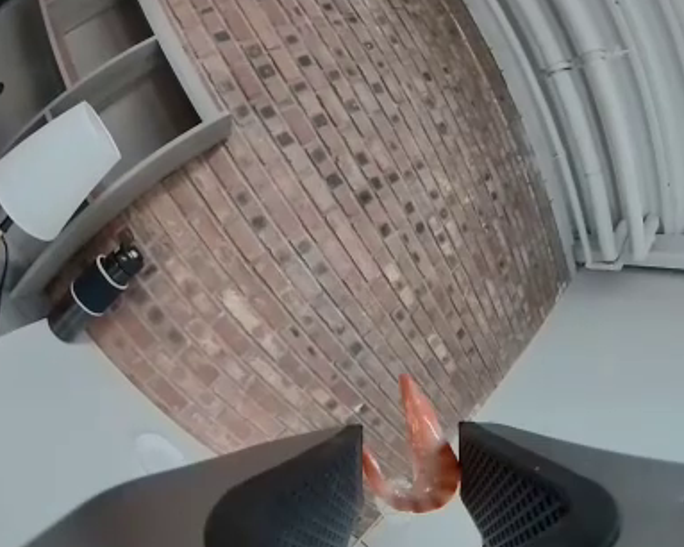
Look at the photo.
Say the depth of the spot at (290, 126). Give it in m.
Roughly 0.709m.

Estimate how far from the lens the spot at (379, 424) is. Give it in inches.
33.3in.

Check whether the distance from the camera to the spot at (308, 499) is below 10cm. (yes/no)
Yes.

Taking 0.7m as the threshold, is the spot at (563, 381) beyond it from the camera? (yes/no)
Yes.

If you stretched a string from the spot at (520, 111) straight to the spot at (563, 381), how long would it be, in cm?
Estimated: 134.1cm.

